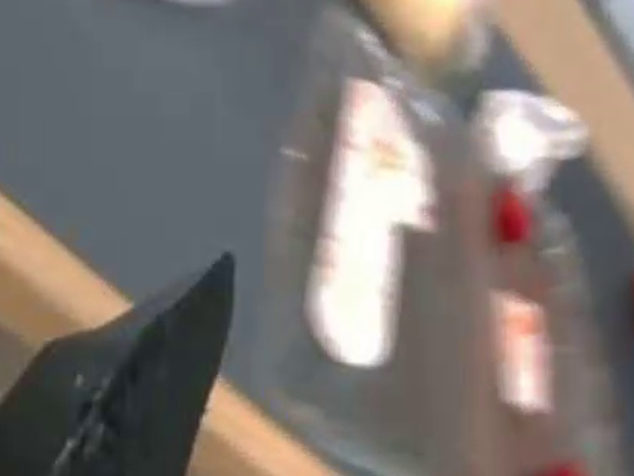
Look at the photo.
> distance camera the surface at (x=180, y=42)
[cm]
approx. 33.4 centimeters
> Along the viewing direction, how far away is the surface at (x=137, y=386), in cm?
approx. 10.2 centimeters
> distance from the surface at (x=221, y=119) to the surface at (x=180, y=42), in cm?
approx. 2.9 centimeters
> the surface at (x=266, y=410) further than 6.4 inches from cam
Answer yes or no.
yes
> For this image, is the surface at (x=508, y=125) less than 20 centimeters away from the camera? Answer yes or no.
no
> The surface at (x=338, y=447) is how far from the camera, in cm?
approx. 29.5 centimeters
